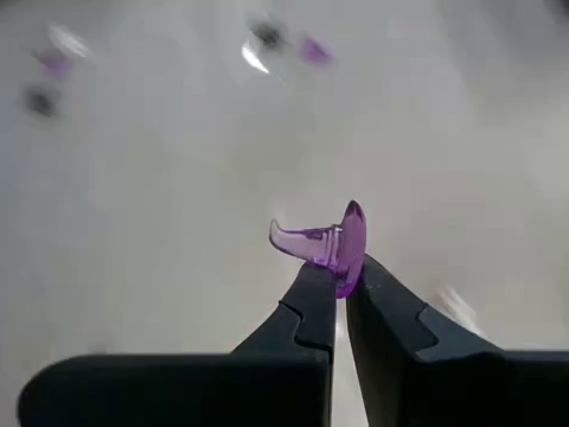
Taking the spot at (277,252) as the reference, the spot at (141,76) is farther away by 4.8 cm.
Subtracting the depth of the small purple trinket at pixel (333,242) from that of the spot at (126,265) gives 21.8 cm.
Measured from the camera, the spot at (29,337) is 32.4 cm away.
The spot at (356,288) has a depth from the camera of 9.0 cm.
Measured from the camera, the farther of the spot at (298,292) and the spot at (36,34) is the spot at (36,34).
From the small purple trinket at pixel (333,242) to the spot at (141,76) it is 29.7 cm.
